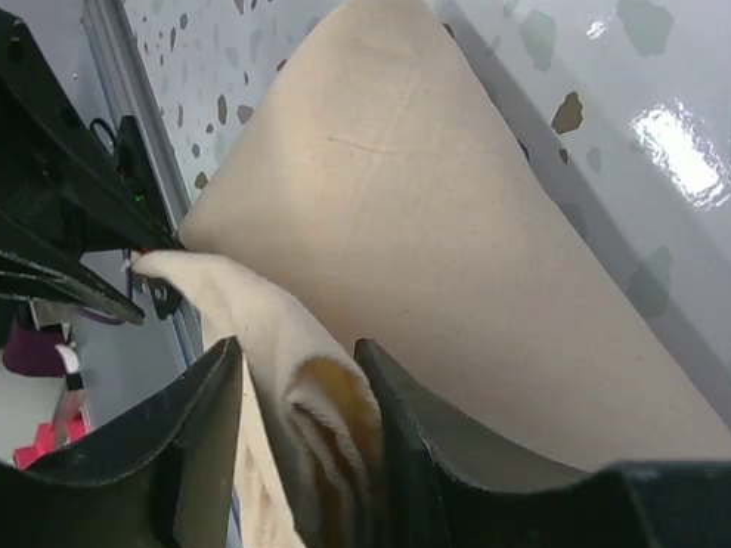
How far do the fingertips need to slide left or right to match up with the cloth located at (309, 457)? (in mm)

right 3

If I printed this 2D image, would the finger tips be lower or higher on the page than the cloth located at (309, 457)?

higher

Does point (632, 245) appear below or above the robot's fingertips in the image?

above

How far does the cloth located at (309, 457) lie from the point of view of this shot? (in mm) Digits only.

132

